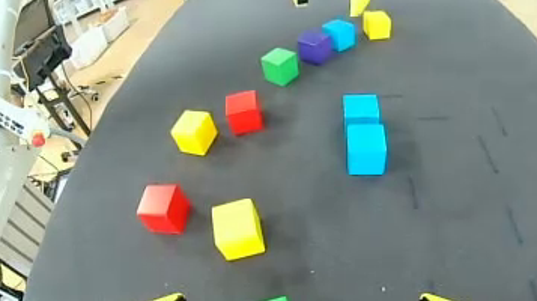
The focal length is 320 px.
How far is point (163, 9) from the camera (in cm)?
269.4
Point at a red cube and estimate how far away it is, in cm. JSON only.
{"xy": [164, 206], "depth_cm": 22.7}
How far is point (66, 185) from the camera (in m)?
0.298
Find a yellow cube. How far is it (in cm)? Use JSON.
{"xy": [238, 237], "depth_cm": 20.8}
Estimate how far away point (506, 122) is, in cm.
28.8
